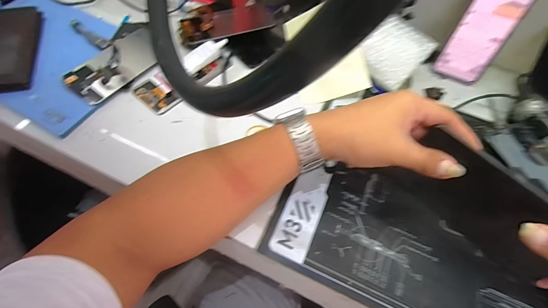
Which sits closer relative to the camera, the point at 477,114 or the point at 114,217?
the point at 114,217

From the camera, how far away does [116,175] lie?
1.338 ft

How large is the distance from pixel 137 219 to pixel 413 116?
0.291 meters

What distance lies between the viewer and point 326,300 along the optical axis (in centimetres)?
40.2

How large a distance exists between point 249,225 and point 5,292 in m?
0.226

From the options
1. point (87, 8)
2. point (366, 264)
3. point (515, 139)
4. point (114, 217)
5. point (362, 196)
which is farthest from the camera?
point (87, 8)

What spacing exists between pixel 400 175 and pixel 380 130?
0.138 meters

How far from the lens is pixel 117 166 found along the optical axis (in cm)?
40.7

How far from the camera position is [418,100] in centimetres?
30.2

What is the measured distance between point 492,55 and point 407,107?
304mm

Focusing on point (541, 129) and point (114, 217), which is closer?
point (114, 217)

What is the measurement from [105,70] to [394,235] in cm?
47.0

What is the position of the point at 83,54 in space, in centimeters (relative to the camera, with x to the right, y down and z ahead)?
(-34.2, -17.7, 49.9)

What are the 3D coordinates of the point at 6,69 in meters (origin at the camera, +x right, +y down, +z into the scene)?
(-0.427, -0.135, 0.436)

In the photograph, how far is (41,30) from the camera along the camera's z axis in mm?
478

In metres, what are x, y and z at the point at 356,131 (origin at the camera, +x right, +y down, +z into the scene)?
(0.081, -0.022, 0.292)

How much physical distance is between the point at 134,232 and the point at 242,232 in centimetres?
12.5

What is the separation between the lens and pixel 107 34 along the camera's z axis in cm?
48.5

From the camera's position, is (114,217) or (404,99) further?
(404,99)

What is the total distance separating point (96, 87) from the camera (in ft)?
1.408

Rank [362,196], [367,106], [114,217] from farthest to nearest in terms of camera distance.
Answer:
[362,196] → [367,106] → [114,217]

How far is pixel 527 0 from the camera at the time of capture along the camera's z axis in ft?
1.453

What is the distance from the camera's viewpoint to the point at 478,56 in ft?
1.618
